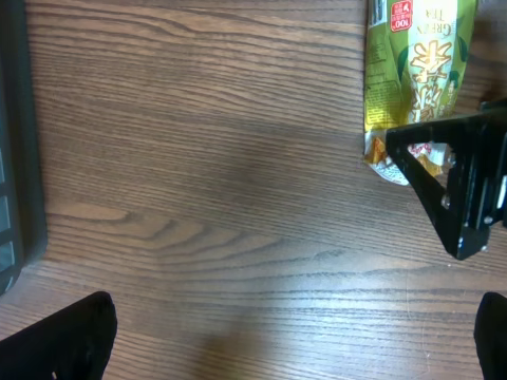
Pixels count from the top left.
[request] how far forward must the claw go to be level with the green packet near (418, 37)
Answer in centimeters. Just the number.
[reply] 13.5
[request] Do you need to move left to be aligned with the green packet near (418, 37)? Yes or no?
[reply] No.
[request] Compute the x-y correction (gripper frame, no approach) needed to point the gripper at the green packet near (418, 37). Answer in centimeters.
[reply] 7.1 right, 6.6 up
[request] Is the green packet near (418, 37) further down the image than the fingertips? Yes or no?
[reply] No.
